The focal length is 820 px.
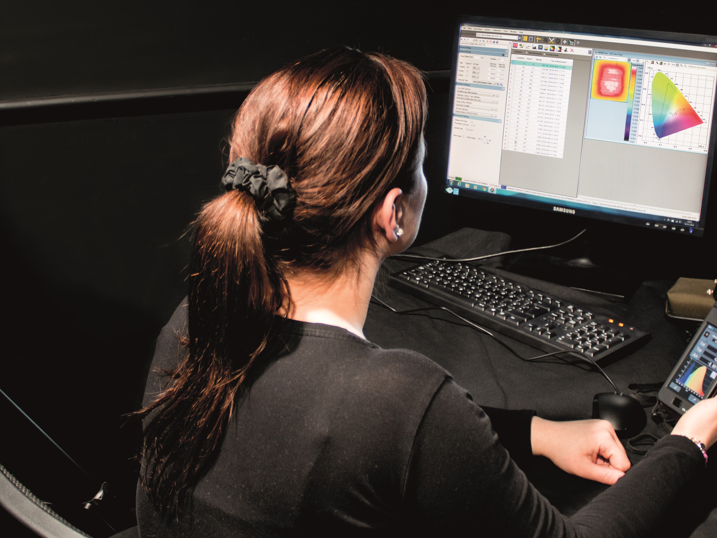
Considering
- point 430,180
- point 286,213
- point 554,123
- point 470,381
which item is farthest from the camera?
point 430,180

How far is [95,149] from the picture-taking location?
1768 mm

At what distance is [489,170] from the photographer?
1.74 m

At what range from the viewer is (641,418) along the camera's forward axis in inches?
46.1

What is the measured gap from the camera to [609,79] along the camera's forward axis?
1.55 metres

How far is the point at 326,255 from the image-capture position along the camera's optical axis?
0.88 meters

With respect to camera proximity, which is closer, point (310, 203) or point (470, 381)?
point (310, 203)

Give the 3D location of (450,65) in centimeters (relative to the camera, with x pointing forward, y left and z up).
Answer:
(185, -21, 47)

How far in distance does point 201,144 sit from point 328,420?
4.04 ft

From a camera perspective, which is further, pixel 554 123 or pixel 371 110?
pixel 554 123

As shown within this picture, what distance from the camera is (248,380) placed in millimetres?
821

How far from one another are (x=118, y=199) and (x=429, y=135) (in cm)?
78

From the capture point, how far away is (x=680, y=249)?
1.78 m

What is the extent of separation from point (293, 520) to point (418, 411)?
16 cm

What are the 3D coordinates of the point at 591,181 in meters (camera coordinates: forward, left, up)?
(1.62, -0.47, 0.17)

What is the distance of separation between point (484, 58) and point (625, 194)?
403 millimetres

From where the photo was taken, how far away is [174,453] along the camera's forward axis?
839 mm

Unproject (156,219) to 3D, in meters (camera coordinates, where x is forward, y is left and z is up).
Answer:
(1.88, 0.46, 0.11)

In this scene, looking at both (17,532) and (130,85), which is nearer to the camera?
(17,532)

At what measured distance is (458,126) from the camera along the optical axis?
1760mm

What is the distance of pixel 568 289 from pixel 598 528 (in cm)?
73

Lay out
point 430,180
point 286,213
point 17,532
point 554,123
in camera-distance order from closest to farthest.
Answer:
point 17,532
point 286,213
point 554,123
point 430,180

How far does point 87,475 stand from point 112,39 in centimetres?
88
